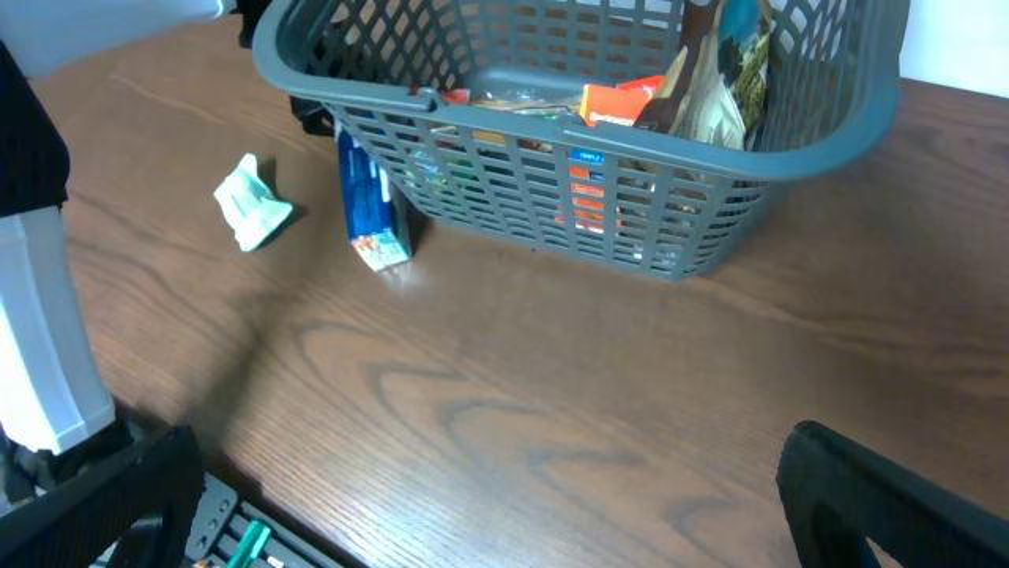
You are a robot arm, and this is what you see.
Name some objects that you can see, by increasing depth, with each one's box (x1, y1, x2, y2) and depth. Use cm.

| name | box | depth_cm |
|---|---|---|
| gray plastic basket | [254, 0, 908, 279] | 38.0 |
| orange package | [555, 183, 605, 234] | 44.1 |
| orange package | [579, 76, 662, 128] | 50.5 |
| blue snack package | [336, 128, 411, 271] | 55.3 |
| crumpled white tissue | [214, 153, 293, 252] | 63.2 |

